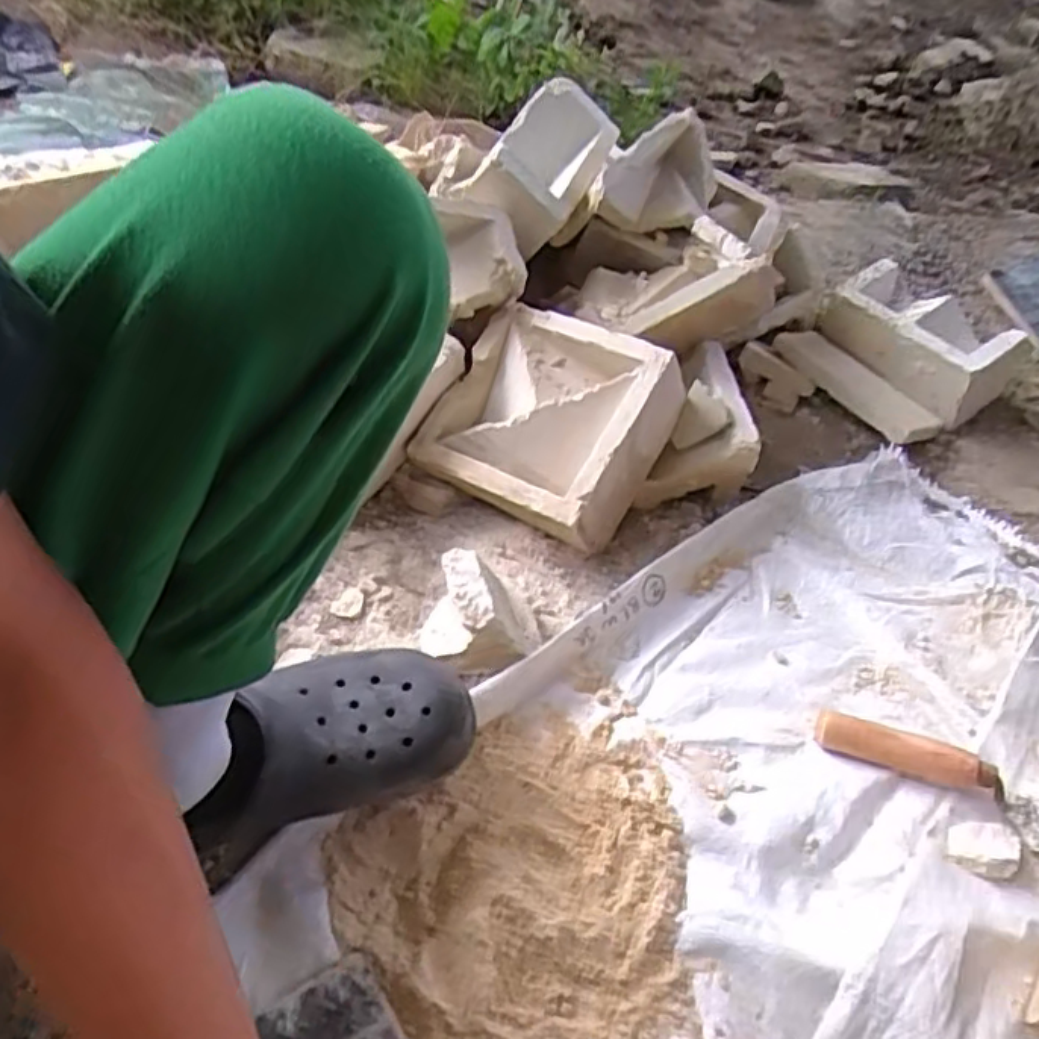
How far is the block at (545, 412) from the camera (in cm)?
85.1
